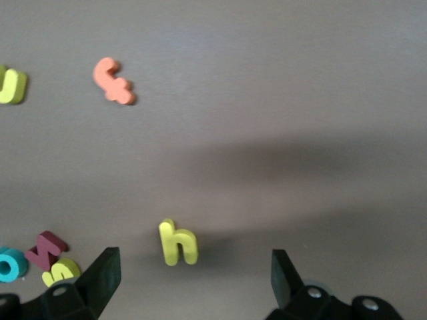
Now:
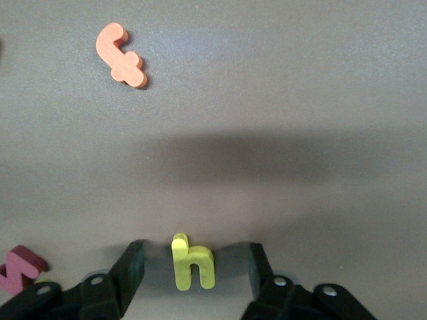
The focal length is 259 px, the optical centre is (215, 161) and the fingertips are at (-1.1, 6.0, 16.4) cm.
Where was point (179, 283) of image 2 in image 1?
[167, 258]
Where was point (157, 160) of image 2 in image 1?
[146, 160]
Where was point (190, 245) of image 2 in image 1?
[176, 228]
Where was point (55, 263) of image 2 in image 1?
[73, 245]
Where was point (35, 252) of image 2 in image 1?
[58, 236]
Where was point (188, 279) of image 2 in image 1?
[175, 256]
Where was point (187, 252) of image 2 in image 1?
[172, 233]
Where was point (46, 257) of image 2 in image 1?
[66, 240]
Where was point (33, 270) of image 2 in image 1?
[57, 249]
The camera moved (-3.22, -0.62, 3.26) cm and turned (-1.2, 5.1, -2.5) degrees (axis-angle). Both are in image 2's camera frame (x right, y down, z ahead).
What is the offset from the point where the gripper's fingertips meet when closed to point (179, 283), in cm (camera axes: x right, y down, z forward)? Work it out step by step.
Match in image 1: (167, 258)
Lens distortion: small
Corrected for the turn = (167, 258) rotated by (1.2, -5.1, 2.5) degrees = (139, 251)
Disparity in x = 139 − 179 = -40 px
Pixels from centre = 139 − 215 = -76 px
Depth = (focal length × move right − pixels from centre × move ahead) ÷ disparity = (259 × (-3.22) − (-76) × 3.26) ÷ (-40) = (-833.98 − (-247.76)) ÷ (-40) = -586.22 ÷ (-40) = 14.7 cm
Right of the camera = (x − centre x) × depth ÷ focal length = (179 − 215) × 14.7 ÷ 259 = -2.0 cm
Down from the camera = (y − centre y) × depth ÷ focal length = (283 − 161) × 14.7 ÷ 259 = 6.9 cm
From the fingertips = (right, down, depth) − fingertips = (-2.0, 6.9, 14.7) − (-1.1, 6.0, 16.4) = (-0.9, 0.9, -1.7) cm
Would closing now pinch that exact spot? yes
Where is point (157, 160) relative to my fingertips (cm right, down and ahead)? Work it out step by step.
Match in image 1: (146, 160)
Lens distortion: small
Corrected for the turn = (146, 160) rotated by (1.2, -5.1, 2.5) degrees = (121, 151)
Disparity in x = 121 − 157 = -36 px
Pixels from centre = 121 − 215 = -94 px
Depth = (focal length × move right − pixels from centre × move ahead) ÷ disparity = (259 × (-3.22) − (-94) × 3.26) ÷ (-36) = (-833.98 − (-306.44)) ÷ (-36) = -527.54 ÷ (-36) = 14.7 cm
Right of the camera = (x − centre x) × depth ÷ focal length = (157 − 215) × 14.7 ÷ 259 = -3.3 cm
Down from the camera = (y − centre y) × depth ÷ focal length = (160 − 161) × 14.7 ÷ 259 = -0.1 cm
From the fingertips = (right, down, depth) − fingertips = (-3.3, -0.1, 14.7) − (-1.1, 6.0, 16.4) = (-2.2, -6.1, -1.7) cm
Would closing now pinch that exact spot? no
